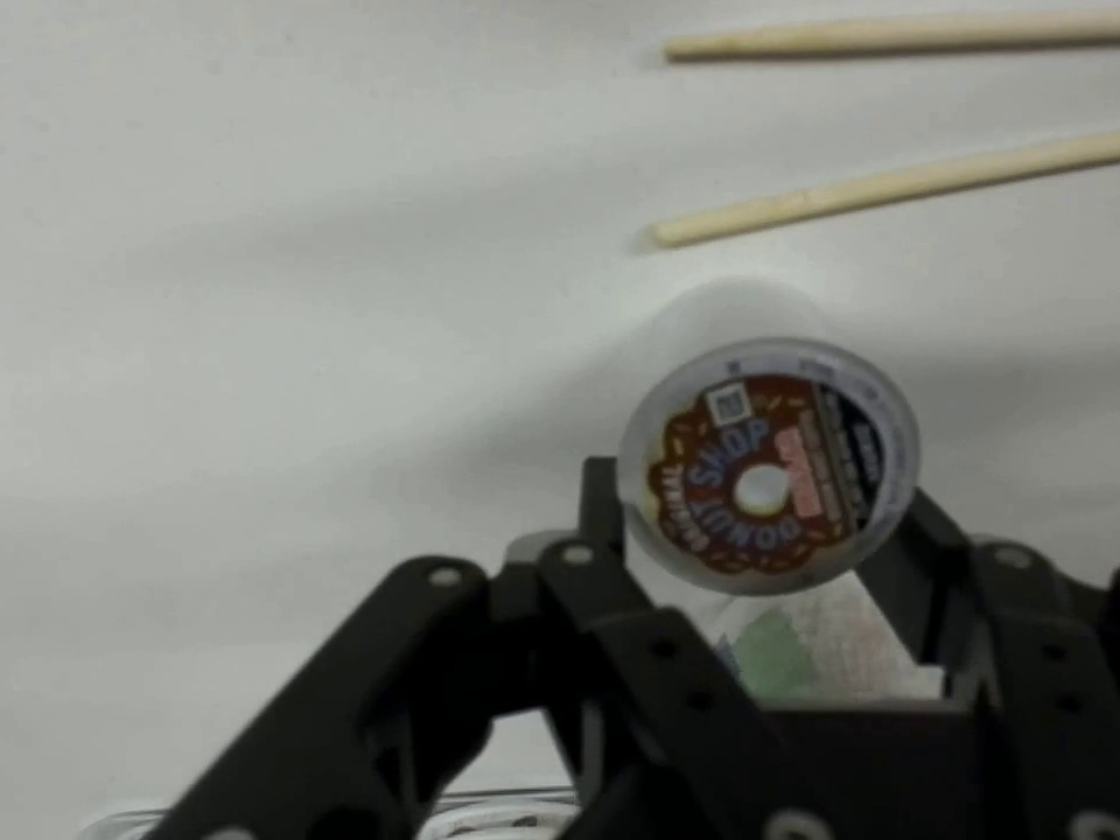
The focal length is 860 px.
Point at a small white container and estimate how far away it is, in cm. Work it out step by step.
Position in the image: (720, 548)
Edge pixels: (636, 409), (916, 478)
Span in pixels = sqrt((916 - 636)**2 + (478 - 409)**2) = 288 px
Actual span ~ 4.6 cm
Depth = focal length * actual span / span in pixels = 860 * 4.6 / 288 = 13.7 cm
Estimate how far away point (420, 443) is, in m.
0.195
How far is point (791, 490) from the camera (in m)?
0.139
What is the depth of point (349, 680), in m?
0.096
